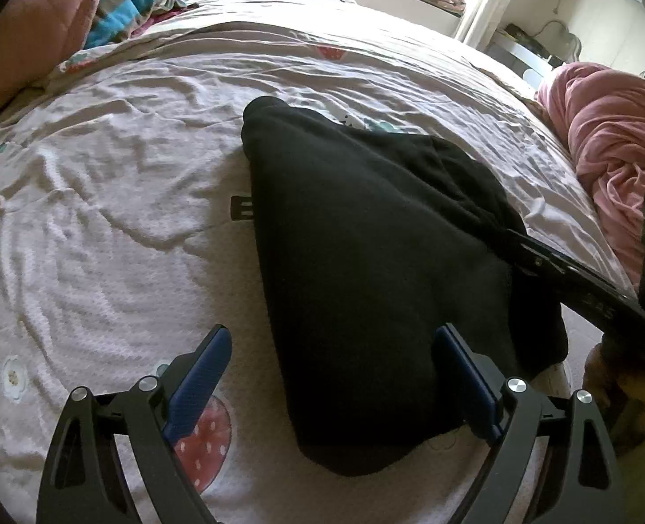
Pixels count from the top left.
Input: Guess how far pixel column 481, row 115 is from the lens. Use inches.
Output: about 15.1 in
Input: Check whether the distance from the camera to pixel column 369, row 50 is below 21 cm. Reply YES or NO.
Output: NO
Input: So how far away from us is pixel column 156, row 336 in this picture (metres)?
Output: about 0.133 m
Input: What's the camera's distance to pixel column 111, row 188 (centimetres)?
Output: about 17.3 cm
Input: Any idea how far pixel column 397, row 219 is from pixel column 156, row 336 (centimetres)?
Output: about 15.1 cm
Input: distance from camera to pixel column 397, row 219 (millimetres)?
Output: about 138 mm
